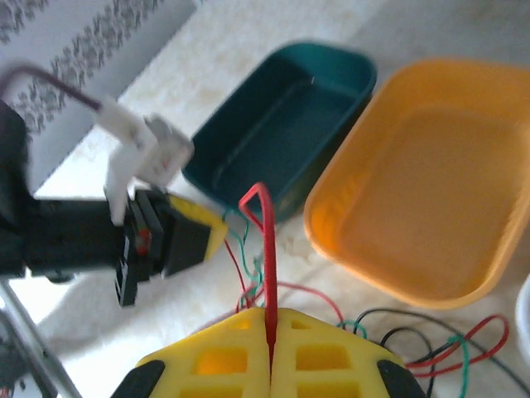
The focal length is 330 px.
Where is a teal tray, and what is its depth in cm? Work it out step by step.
Pixel: (277, 132)
Edge pixels: (225, 206), (328, 45)
Apparent size = √((328 - 225)² + (206 - 45)²) = 191 px
True size ≈ 24.2 cm
Depth = focal length · true size / apparent size = 330 · 24.2 / 191 = 41.8 cm
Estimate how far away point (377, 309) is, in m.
0.31
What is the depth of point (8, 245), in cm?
19.1
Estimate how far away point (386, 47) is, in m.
0.46
